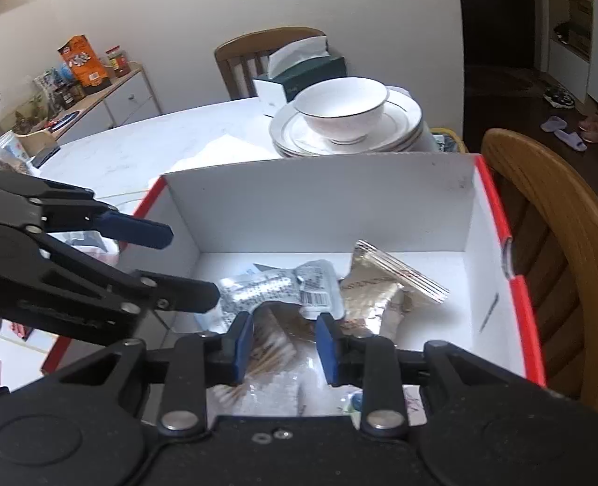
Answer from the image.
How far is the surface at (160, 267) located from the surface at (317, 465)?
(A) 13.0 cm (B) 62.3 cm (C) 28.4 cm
C
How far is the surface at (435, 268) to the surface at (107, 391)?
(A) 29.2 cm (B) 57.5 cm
A
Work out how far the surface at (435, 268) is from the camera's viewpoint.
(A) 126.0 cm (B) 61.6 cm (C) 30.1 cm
C
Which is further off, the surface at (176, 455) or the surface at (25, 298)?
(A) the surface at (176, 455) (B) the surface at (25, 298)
B
